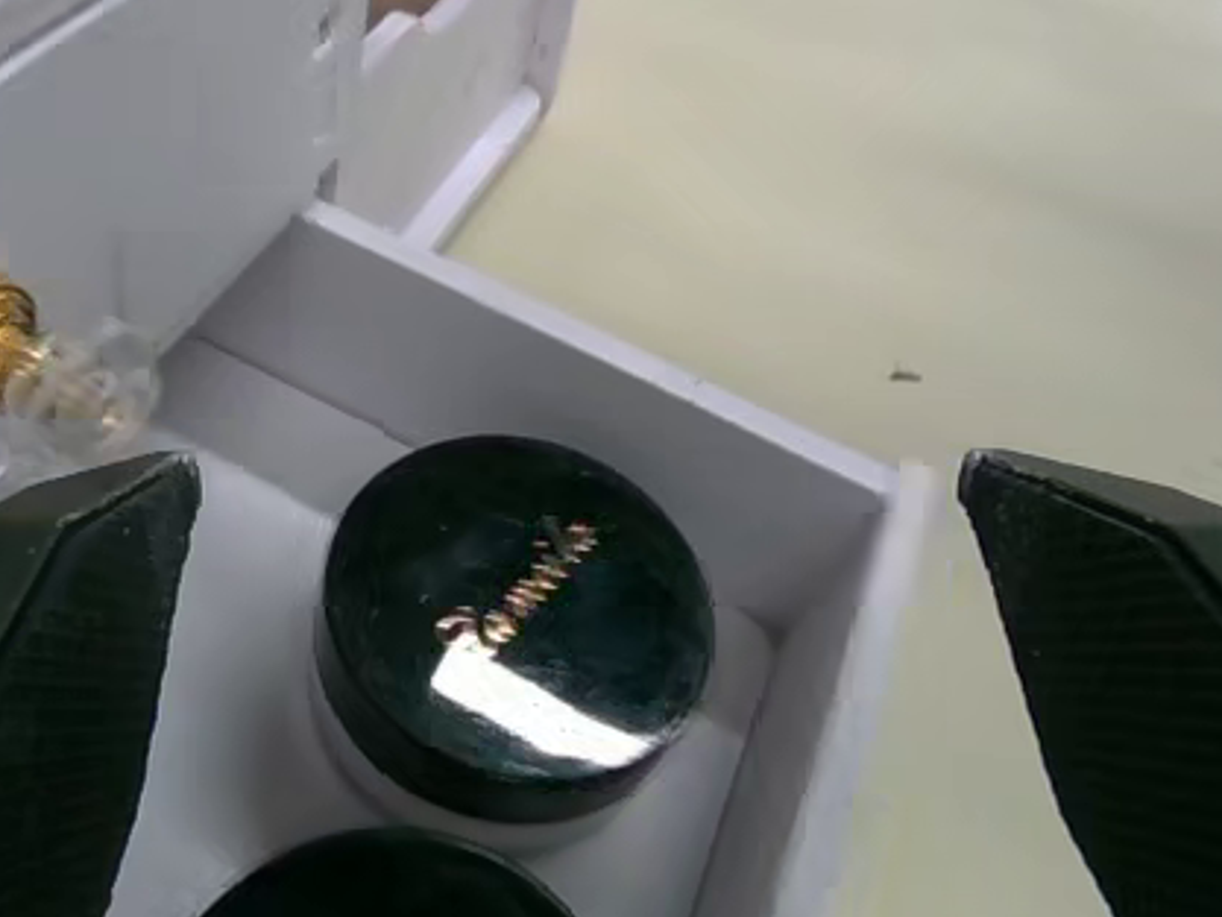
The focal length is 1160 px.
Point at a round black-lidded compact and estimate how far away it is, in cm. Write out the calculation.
Position in the image: (514, 637)
Edges: (324, 604), (710, 659)
Span in pixels = √((710 − 324)² + (659 − 604)²) = 390 px
Real span ≈ 5.1 cm
Depth = focal length × real span / span in pixels = 1160 × 5.1 / 390 = 15.2 cm
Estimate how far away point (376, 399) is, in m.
0.196
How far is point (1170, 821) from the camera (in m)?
0.072
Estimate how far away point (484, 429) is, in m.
0.188
